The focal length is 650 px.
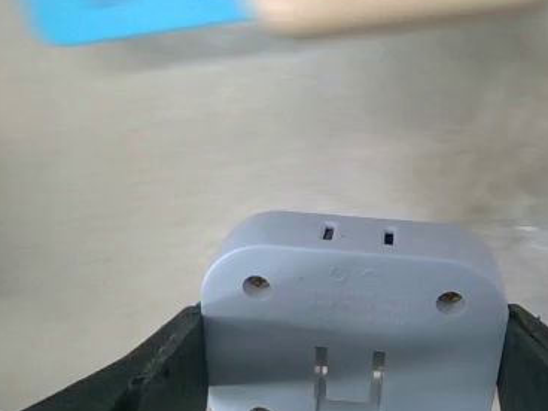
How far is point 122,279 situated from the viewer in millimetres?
268

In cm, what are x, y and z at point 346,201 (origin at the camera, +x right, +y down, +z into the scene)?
(2.5, -0.1, 21.9)

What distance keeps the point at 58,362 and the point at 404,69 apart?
201 millimetres

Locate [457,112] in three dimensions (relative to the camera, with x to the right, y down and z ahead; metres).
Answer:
(0.057, -0.029, 0.194)

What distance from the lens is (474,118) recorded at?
0.193 m

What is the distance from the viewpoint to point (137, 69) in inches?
9.20

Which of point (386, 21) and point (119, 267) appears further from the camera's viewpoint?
point (119, 267)

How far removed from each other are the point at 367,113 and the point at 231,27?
0.172ft

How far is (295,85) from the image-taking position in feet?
0.697

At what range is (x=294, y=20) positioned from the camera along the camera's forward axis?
0.111 meters

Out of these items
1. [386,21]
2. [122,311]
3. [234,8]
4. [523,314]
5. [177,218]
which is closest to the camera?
[386,21]

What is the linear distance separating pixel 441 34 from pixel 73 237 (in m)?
0.165

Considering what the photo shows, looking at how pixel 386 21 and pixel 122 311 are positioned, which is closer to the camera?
pixel 386 21

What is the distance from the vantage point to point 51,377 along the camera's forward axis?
0.304 m

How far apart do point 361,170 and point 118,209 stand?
9.9 cm

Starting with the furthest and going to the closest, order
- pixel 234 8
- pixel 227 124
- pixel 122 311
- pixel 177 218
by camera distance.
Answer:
pixel 122 311
pixel 177 218
pixel 227 124
pixel 234 8

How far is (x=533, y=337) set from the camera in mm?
114

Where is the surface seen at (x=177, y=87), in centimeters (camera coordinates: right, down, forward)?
(-3.2, -4.1, 22.9)

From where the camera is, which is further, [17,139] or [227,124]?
[17,139]

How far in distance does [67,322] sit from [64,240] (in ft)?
0.128

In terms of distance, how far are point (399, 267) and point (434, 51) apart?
9.2 cm

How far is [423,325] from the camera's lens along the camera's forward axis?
0.129 metres

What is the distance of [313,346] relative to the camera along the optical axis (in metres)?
0.136
